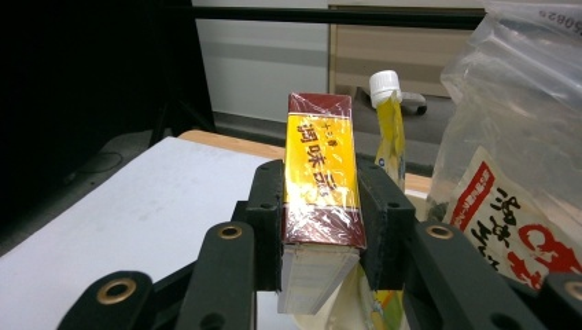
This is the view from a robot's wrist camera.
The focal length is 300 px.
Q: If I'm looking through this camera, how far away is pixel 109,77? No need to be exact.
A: Around 140 centimeters
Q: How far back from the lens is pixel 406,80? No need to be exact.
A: Around 133 centimeters
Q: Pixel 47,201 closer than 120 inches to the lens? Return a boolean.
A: True
